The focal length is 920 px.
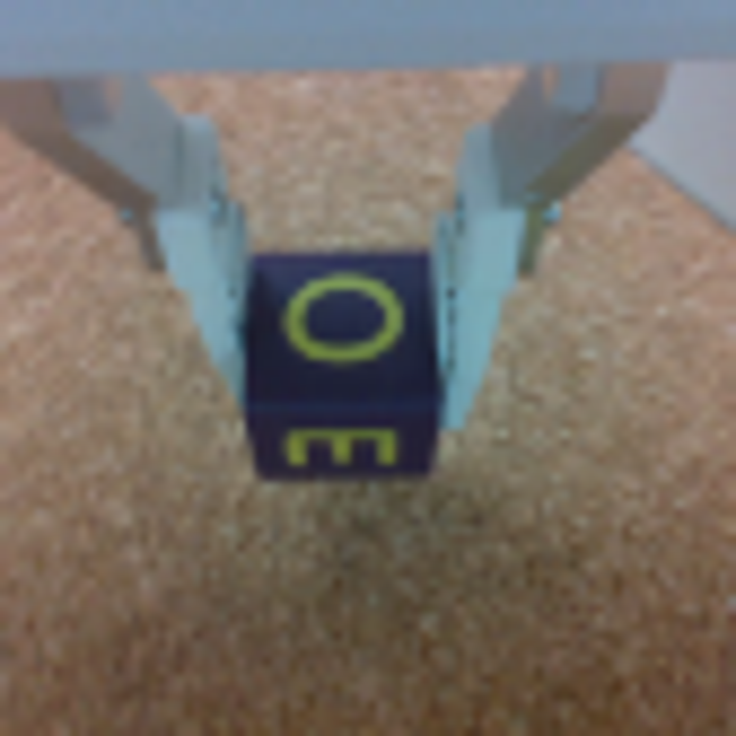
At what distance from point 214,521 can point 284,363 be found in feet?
0.232

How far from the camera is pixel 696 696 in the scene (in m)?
0.211

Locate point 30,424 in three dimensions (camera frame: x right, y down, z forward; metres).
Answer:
(-0.091, 0.015, 0.244)

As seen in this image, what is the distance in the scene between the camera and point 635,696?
0.692 ft

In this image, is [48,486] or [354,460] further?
[48,486]

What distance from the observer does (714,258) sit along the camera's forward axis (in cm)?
27.0

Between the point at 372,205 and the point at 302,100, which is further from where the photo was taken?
the point at 302,100

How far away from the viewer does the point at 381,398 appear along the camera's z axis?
0.175 meters

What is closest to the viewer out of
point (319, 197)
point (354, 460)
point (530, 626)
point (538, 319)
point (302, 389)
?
point (302, 389)

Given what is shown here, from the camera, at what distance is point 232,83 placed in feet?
0.999

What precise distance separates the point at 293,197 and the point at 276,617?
128 mm

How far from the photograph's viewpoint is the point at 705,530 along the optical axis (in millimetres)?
230

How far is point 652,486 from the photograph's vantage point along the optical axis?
23.6cm

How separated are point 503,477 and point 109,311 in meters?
0.119

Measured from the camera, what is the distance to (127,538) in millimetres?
229

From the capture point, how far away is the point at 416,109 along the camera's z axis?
299 millimetres

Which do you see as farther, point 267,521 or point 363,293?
point 267,521

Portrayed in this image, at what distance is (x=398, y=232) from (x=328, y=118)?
2.01 inches

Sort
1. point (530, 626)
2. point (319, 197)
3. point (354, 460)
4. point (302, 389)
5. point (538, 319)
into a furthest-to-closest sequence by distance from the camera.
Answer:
1. point (319, 197)
2. point (538, 319)
3. point (530, 626)
4. point (354, 460)
5. point (302, 389)

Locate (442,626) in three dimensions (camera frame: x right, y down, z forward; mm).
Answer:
(16, 61, 219)

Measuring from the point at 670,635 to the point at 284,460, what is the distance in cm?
10.1

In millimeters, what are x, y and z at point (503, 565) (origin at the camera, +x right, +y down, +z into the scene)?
(31, 48, 226)

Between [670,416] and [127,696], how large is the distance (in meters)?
0.152
